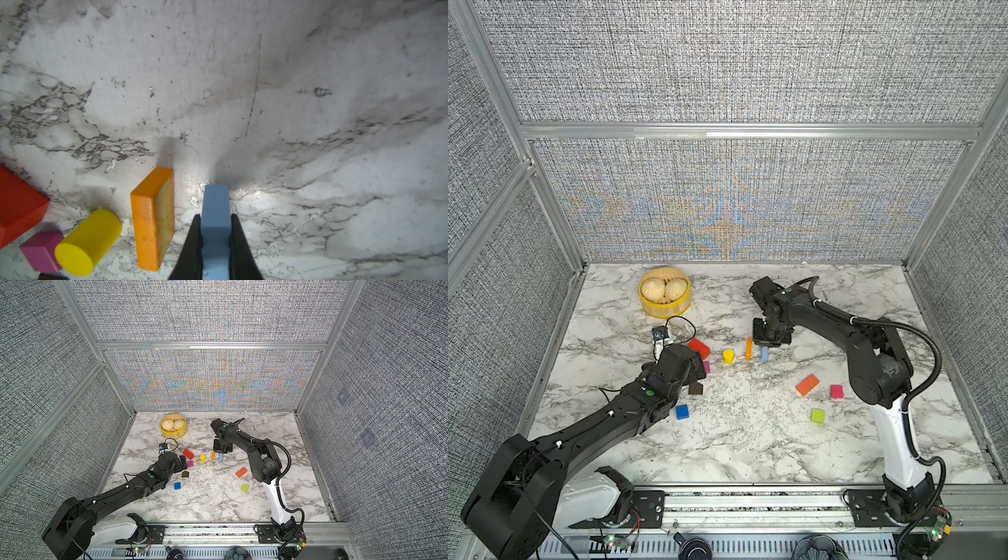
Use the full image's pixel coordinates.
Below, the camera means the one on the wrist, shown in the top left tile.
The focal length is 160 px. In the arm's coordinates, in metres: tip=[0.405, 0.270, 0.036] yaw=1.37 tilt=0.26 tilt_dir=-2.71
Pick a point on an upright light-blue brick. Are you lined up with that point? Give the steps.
Upright light-blue brick: at (215, 203)
Spot straight below the gripper: (215, 224)
Error right in the image ≈ 0.001 m
Error up in the image ≈ 0.016 m
Image right, in the arm's axes = (cos(yaw), sin(yaw)) = (cos(1.37), sin(1.37)) = (0.199, 0.980)
Image up, in the arm's axes = (-sin(yaw), cos(yaw)) = (-0.980, 0.199)
Move = error right × image right + error up × image up = 0.001 × (0.199, 0.980) + 0.016 × (-0.980, 0.199) = (-0.015, 0.004) m
Goal = tip + move = (0.405, 0.270) + (-0.015, 0.004) = (0.390, 0.274) m
Distance to move = √((-0.015)² + 0.004²) = 0.016 m
Lined up (within 0.02 m)? 0.016 < 0.02, so yes
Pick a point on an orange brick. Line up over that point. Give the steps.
Orange brick: at (152, 218)
Spot straight below the gripper: (215, 224)
Error right in the image ≈ -0.037 m
Error up in the image ≈ 0.005 m
Image right, in the arm's axes = (cos(yaw), sin(yaw)) = (cos(1.37), sin(1.37)) = (0.199, 0.980)
Image up, in the arm's axes = (-sin(yaw), cos(yaw)) = (-0.980, 0.199)
Move = error right × image right + error up × image up = -0.037 × (0.199, 0.980) + 0.005 × (-0.980, 0.199) = (-0.012, -0.035) m
Goal = tip + move = (0.405, 0.270) + (-0.012, -0.035) = (0.393, 0.235) m
Distance to move = √((-0.012)² + (-0.035)²) = 0.037 m
Already lined up (within 0.02 m)? 0.037 ≥ 0.02, so no
